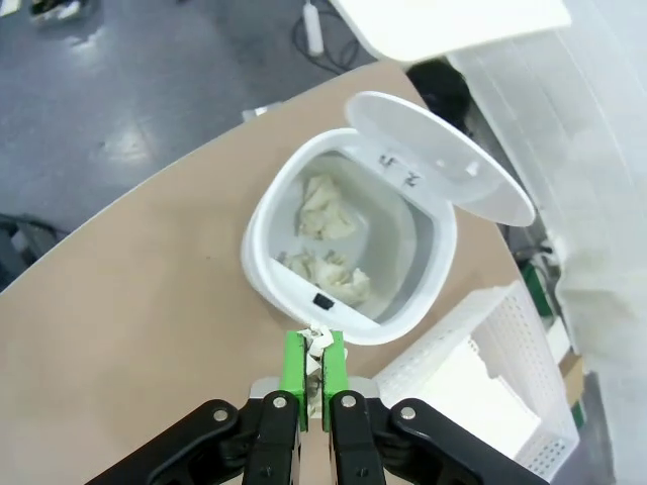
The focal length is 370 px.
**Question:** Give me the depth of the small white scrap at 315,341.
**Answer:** 5.3 inches

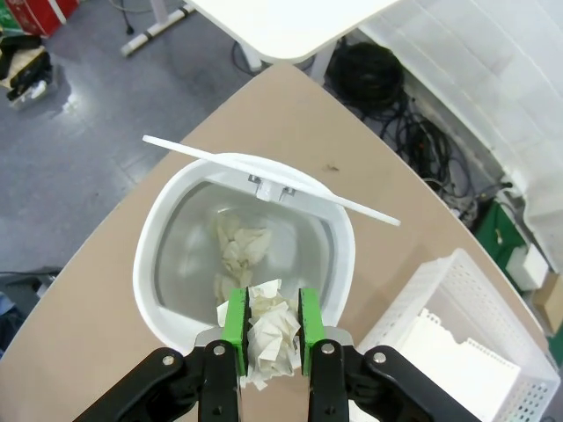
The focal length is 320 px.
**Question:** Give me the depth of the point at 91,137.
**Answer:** 47.7 inches

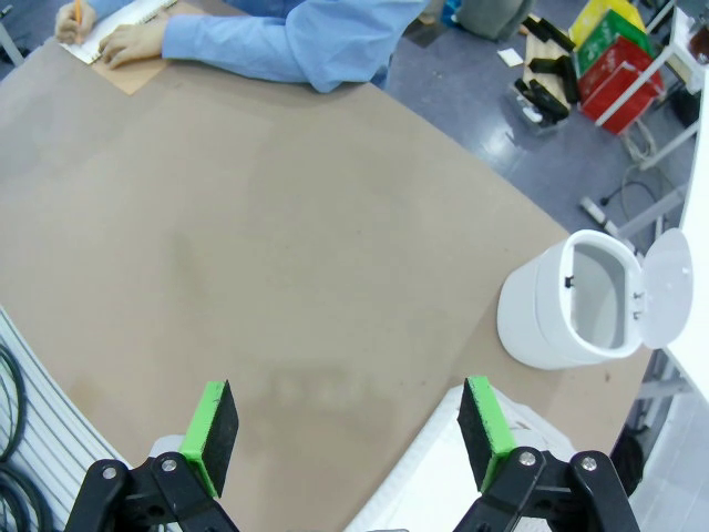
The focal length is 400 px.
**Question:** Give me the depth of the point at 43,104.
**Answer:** 19.0 inches

